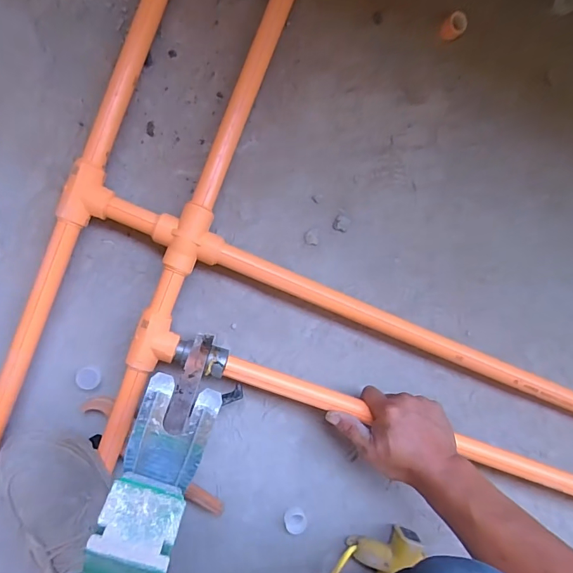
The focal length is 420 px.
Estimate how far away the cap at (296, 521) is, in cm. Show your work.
Edge pixels: (295, 506), (295, 535)
Physical size ≈ 3.8 cm
Size in the image = 535 − 506 = 29 px
Distance = focal length × physical size / size in the image = 420 × 3.8 / 29 = 55.0 cm
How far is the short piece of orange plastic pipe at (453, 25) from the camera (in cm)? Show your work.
Edge pixels: (464, 13), (443, 40)
Physical size ≈ 4.2 cm
Size in the image = √((464 − 443)² + (40 − 13)²) = 34 px
Distance = focal length × physical size / size in the image = 420 × 4.2 / 34 = 51.9 cm
